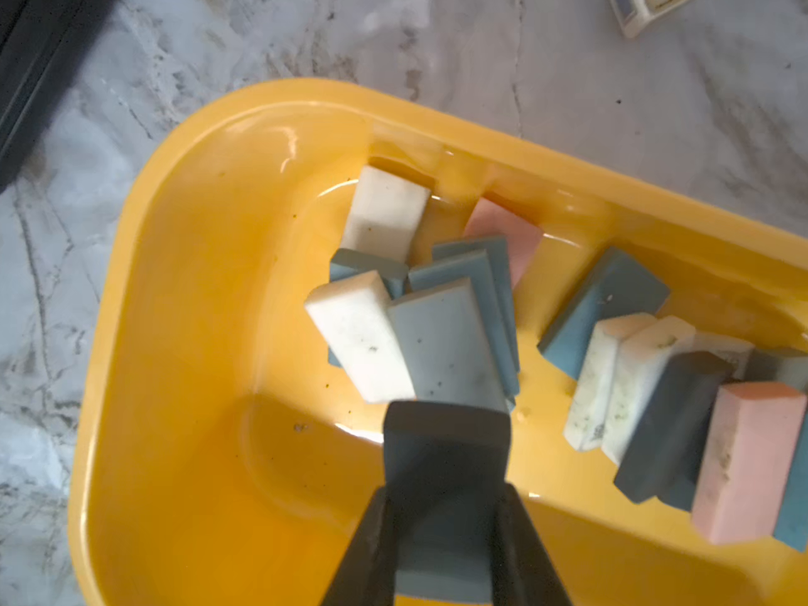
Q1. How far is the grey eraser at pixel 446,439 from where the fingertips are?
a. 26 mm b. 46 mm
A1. a.

